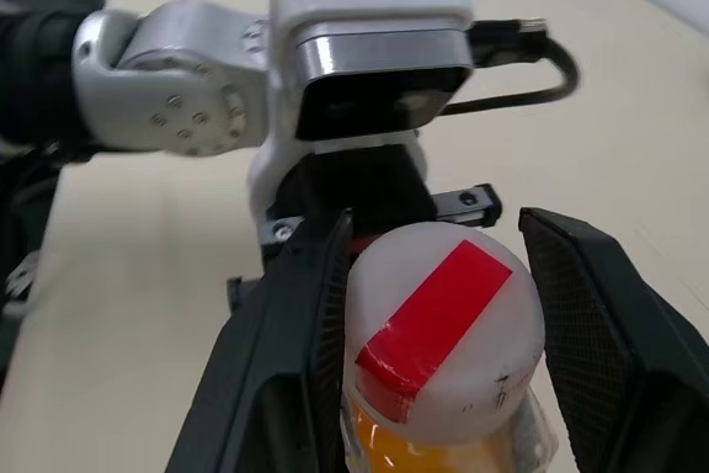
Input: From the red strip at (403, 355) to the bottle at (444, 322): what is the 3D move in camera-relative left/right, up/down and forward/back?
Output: Right by 7 millimetres, up by 4 millimetres and forward by 4 millimetres.
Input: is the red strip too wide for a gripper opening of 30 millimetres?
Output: No.
